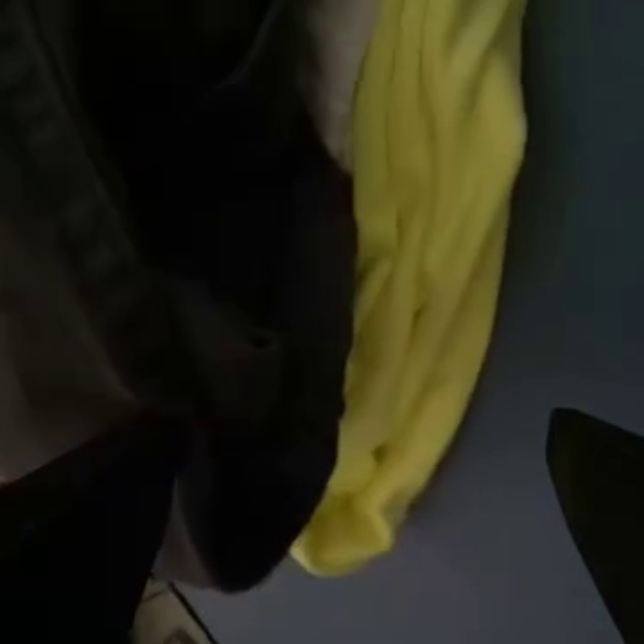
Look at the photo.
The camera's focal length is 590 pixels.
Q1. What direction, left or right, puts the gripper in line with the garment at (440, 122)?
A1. right

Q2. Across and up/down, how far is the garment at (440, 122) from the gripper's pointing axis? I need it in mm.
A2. right by 19, up by 52

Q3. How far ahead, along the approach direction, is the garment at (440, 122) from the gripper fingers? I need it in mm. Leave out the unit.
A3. 48

